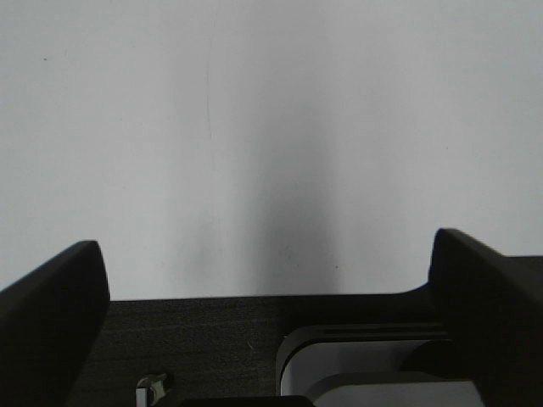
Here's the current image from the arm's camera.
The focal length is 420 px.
camera range to the point at 395,340 (mm):
698
additional distance the point at 239,303 beyond the point at 337,211 (mm):
651
measured distance the point at 239,303 to the point at 195,125 (mm):
720
the point at 265,268 distance from viewpoint (mm):
289
range to the point at 533,55 (mm):
317
camera range to the point at 195,125 (mm):
299
estimated depth of the point at 341,258 (mm):
293
